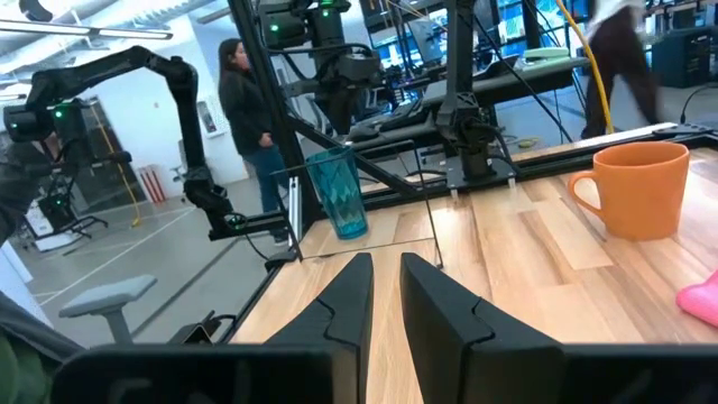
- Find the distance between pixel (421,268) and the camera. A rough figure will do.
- 9 centimeters
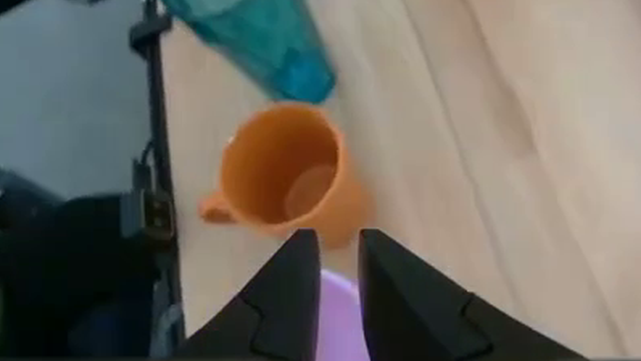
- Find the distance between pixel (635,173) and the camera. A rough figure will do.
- 39 centimeters
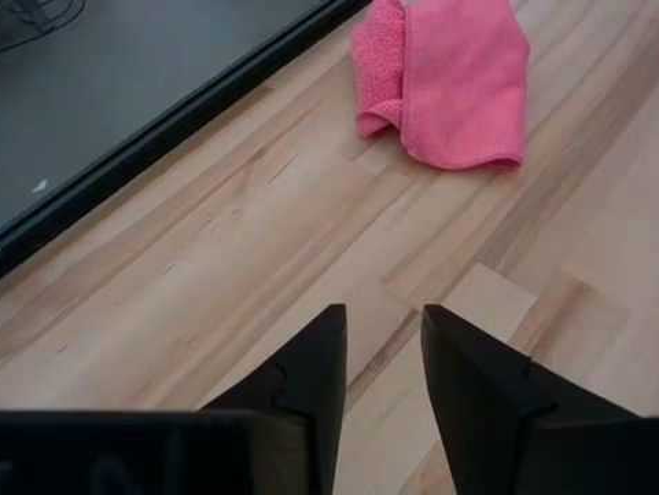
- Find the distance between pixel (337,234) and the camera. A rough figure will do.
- 30 centimeters
